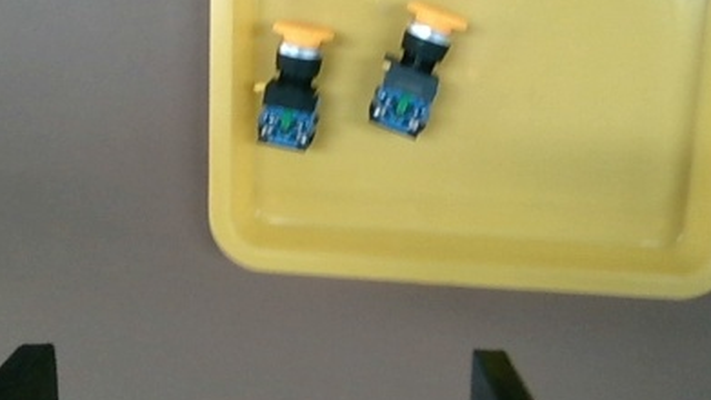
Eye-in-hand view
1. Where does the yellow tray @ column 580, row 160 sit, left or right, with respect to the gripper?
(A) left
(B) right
(B) right
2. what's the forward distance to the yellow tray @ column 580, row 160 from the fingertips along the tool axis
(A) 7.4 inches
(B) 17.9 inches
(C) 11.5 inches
(C) 11.5 inches
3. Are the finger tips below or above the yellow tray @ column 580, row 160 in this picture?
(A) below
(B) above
(A) below
